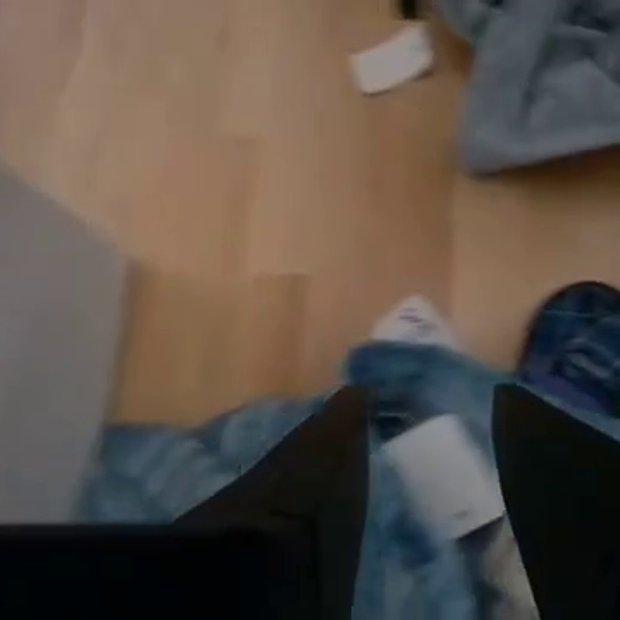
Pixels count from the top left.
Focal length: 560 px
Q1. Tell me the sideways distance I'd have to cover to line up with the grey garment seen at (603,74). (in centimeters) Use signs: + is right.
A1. +10

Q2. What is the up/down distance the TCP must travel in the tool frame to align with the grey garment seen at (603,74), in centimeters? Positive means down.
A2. -7

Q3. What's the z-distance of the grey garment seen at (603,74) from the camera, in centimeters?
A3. 27

